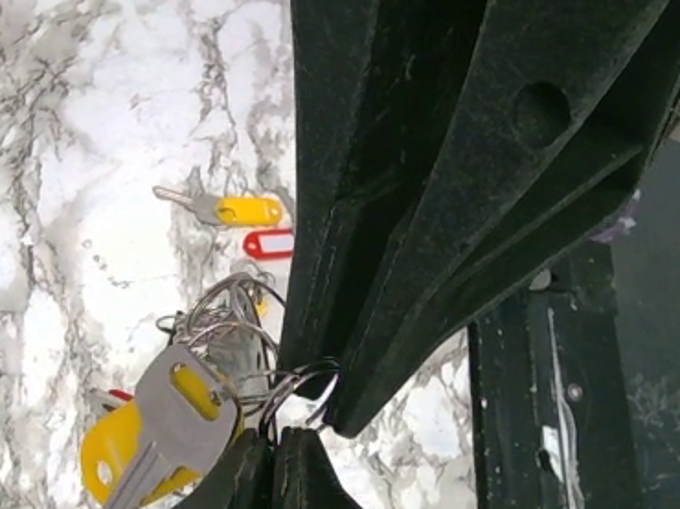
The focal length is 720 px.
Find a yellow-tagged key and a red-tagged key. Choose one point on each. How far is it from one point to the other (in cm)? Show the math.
Yellow-tagged key: pixel (238, 208), depth ≈ 51.3 cm
Red-tagged key: pixel (271, 243), depth ≈ 51.1 cm
Offset in the image plane ≈ 3.5 cm
Depth offset = 51.3 - 51.1 = 0.2 cm
Straight-line distance = √(offset in the image plane² + depth offset²) = √(3.5² + 0.2²) = 3.5 cm
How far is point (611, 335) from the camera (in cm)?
56.4
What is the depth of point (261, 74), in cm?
56.4
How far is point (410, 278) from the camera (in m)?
0.121
